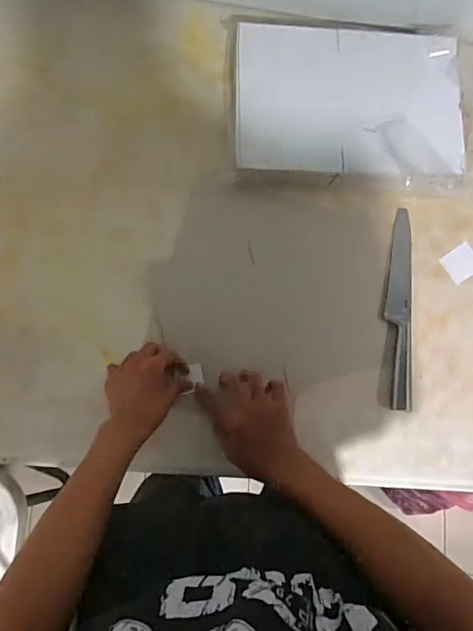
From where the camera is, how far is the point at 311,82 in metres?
0.70

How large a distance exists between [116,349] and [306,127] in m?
0.43

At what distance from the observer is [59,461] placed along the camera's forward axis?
2.038 ft

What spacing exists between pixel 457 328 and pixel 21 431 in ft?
2.15

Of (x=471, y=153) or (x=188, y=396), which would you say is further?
(x=471, y=153)

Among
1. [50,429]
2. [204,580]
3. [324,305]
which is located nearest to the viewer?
[204,580]

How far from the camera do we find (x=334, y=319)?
0.70m

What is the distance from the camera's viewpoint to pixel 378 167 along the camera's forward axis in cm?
70.8

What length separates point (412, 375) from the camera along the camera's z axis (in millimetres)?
701

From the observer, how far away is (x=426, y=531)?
1341 mm

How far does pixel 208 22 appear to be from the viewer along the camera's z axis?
74.5 cm

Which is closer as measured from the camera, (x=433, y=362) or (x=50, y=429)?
(x=50, y=429)

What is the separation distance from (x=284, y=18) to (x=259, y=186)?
320mm

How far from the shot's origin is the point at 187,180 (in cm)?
69.7

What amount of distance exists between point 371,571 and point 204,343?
0.36 meters

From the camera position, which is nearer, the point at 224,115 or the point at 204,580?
the point at 204,580

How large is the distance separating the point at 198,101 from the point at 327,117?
0.20m

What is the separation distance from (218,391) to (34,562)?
0.30 meters

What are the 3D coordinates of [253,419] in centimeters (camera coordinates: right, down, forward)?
(2.3, 13.9, 61.8)

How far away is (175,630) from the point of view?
30.1 cm

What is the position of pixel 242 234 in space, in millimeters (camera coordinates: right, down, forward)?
(9, -124, 703)

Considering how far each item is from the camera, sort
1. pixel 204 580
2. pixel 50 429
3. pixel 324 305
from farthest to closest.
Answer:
pixel 324 305 → pixel 50 429 → pixel 204 580

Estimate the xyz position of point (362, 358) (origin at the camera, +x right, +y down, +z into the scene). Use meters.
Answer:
(0.188, 0.064, 0.691)
